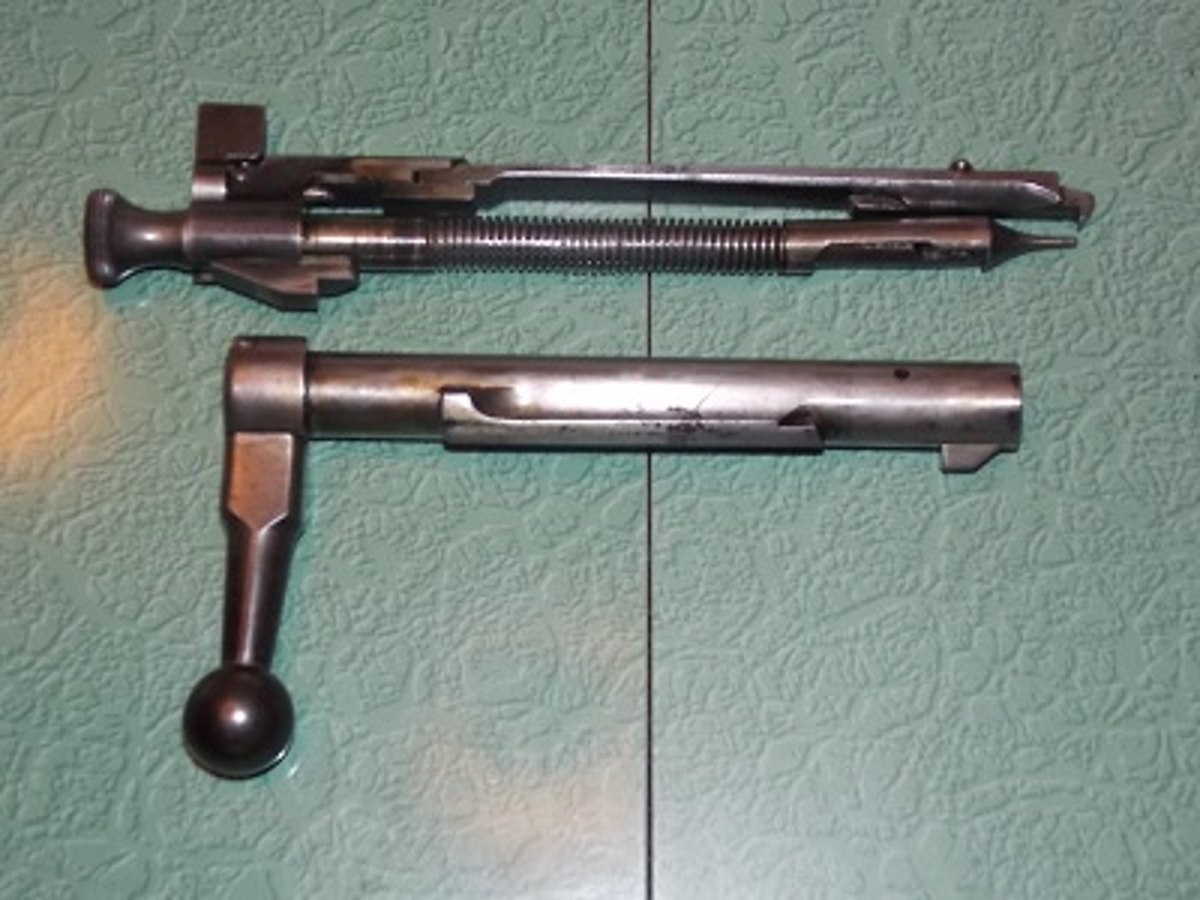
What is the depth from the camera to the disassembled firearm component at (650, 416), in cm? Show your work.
Edges: (223, 410), (1020, 441)
Actual size across the line of sight ≈ 15.1 cm
Size in pixels = √((1020 - 223)² + (441 - 410)²) = 798 px
Focal length ≈ 2420 px
Depth = focal length × actual size / size in pixels = 2420 × 15.1 / 798 = 45.8 cm
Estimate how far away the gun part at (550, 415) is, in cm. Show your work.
Edges: (226, 415), (1020, 446)
Actual size across the line of sight ≈ 15.0 cm
Size in pixels = √((1020 - 226)² + (446 - 415)²) = 795 px
Depth = focal length × actual size / size in pixels = 2420 × 15.0 / 795 = 45.7 cm
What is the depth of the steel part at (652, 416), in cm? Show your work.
Edges: (221, 402), (1022, 437)
Actual size across the line of sight ≈ 15.2 cm
Size in pixels = √((1022 - 221)² + (437 - 402)²) = 802 px
Depth = focal length × actual size / size in pixels = 2420 × 15.2 / 802 = 45.9 cm
